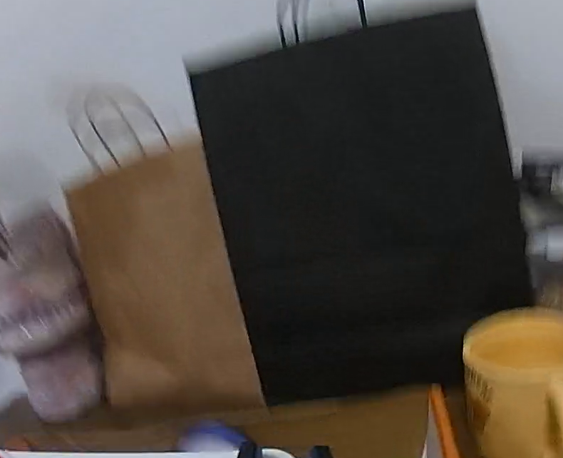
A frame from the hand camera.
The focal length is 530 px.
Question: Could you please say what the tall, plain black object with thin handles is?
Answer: It is a black paper carrier bag.

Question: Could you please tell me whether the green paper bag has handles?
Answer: The bags are brown and black, not green; both have handles.

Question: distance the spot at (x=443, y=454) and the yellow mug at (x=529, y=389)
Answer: About 7.8 cm.

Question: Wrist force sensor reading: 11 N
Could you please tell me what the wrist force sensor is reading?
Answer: The wrist force sensor is reading 11 N.

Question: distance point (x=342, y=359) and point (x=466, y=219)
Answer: About 16.2 cm.

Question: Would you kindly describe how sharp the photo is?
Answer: The photo is rather blurry, with soft edges throughout.

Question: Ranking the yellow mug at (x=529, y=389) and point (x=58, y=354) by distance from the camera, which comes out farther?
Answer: Point (x=58, y=354).

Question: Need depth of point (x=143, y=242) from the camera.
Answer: About 53.5 cm.

